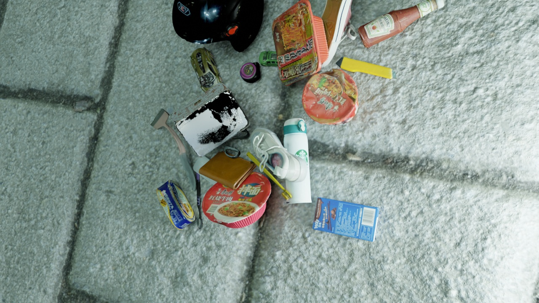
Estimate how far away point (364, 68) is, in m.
1.00
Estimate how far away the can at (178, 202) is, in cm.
115.0
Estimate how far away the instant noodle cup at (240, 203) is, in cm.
103.8
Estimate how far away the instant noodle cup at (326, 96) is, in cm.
98.2
